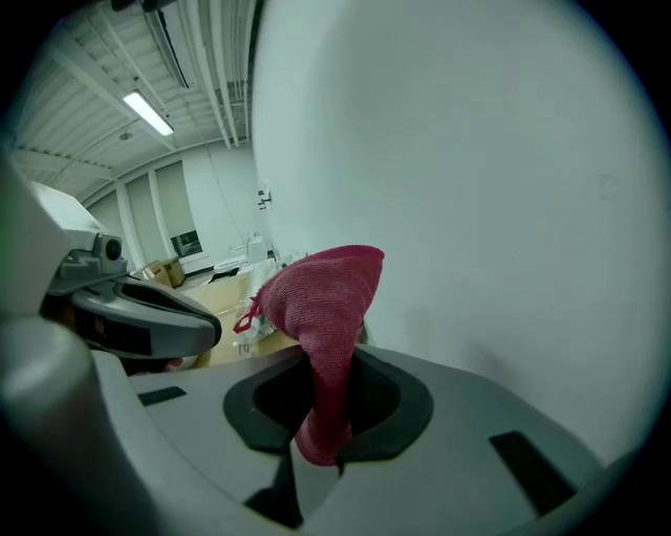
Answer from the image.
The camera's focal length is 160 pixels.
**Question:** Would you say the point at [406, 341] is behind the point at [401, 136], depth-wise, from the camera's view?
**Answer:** yep

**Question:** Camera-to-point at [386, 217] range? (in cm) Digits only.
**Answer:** 17.3

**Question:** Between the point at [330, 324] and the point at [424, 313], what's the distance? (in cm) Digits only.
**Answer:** 12.1

